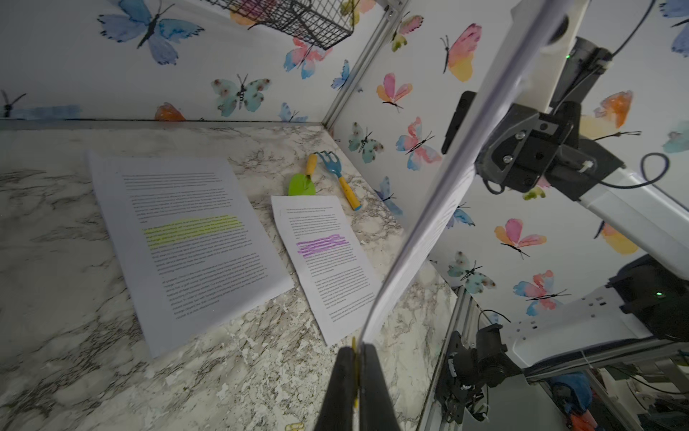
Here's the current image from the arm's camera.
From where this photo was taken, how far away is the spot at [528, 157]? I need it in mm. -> It's roughly 218 mm from the lens.
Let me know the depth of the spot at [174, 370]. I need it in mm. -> It's about 289 mm away.
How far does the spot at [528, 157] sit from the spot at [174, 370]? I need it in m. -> Just about 0.437 m.
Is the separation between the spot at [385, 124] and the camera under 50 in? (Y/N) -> Y
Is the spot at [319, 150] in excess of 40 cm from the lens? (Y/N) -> Y
